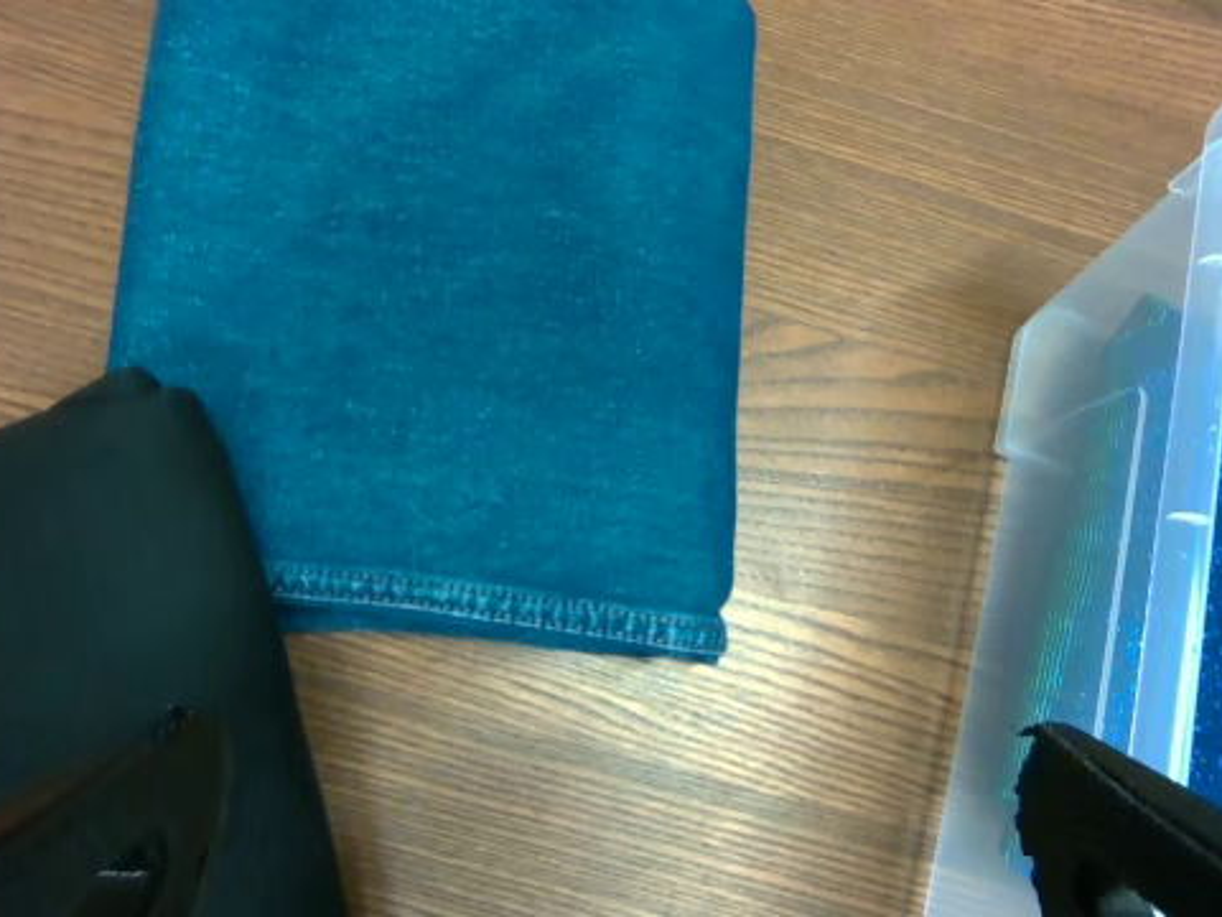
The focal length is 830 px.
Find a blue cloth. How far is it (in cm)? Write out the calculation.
Location: (439, 227)
Endpoints: (117, 304), (738, 330)
Size in the image = √((738 − 117)² + (330 − 304)²) = 622 px
Real size ≈ 21.9 cm
Depth = focal length × real size / size in the image = 830 × 21.9 / 622 = 29.2 cm
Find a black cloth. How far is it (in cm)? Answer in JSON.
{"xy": [42, 602], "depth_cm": 23.2}
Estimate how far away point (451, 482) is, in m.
0.27
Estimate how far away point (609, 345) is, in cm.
28.7
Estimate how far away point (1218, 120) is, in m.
0.25
